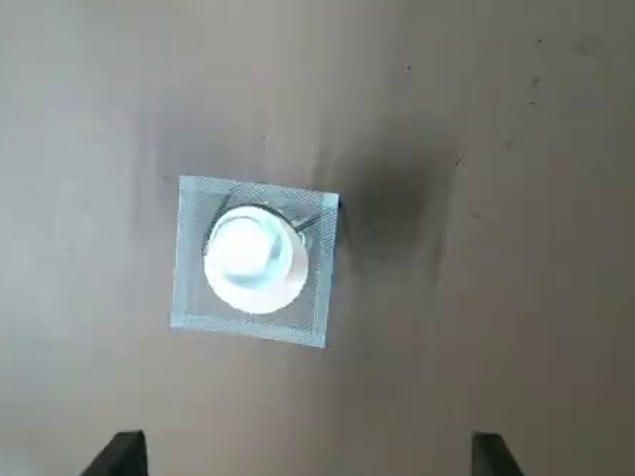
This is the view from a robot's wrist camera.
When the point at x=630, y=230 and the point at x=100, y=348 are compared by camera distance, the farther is the point at x=100, y=348.
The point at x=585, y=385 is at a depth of 56 centimeters.
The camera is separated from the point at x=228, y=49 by 54 centimeters.
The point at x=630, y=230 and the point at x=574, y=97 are 14 centimeters apart.
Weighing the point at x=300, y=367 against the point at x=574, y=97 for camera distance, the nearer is the point at x=574, y=97.
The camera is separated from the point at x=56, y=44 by 56 centimeters.
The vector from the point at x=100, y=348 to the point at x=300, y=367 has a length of 22 centimeters.
